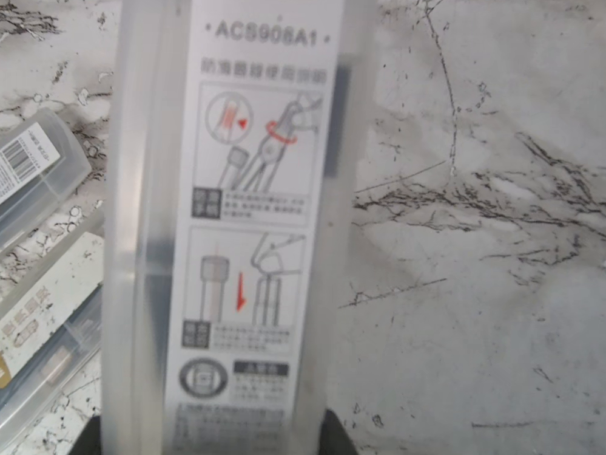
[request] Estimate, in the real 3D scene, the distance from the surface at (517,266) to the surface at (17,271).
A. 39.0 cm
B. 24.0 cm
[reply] B.
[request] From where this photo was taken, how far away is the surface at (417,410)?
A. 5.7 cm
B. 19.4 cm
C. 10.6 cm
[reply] B.
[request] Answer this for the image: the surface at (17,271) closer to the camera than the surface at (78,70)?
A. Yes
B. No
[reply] A.
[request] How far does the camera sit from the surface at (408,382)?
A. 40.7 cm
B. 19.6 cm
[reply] B.
